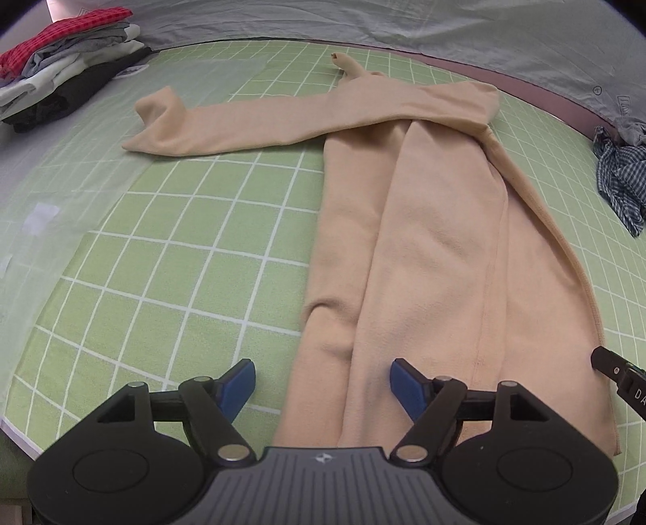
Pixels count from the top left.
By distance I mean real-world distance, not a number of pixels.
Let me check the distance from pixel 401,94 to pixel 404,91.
1.5 cm
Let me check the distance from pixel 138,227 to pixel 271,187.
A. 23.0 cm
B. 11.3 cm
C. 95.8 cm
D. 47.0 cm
B.
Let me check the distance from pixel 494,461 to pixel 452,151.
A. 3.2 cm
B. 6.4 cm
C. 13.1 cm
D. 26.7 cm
D.
